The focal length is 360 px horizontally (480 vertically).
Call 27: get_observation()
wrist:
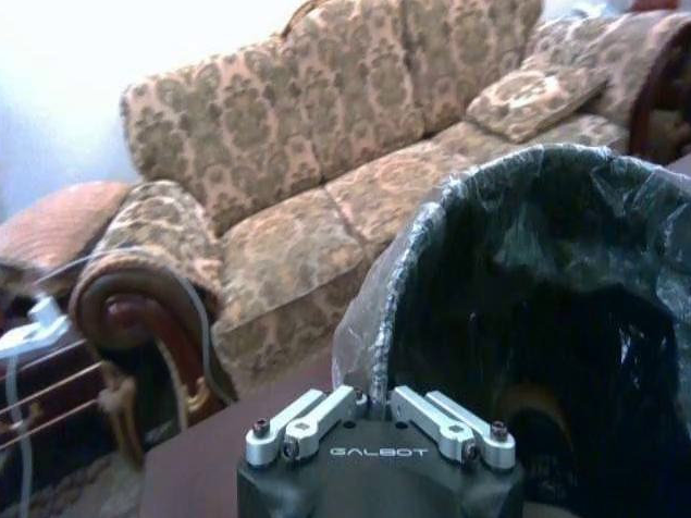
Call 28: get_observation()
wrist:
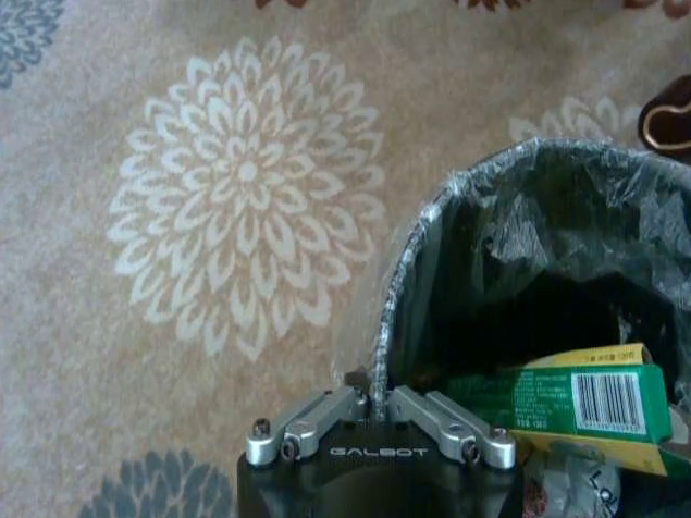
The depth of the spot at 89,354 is 0.57 meters.
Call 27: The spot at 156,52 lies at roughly 1.63 meters from the camera.
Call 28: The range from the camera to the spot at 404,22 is 0.73 meters.
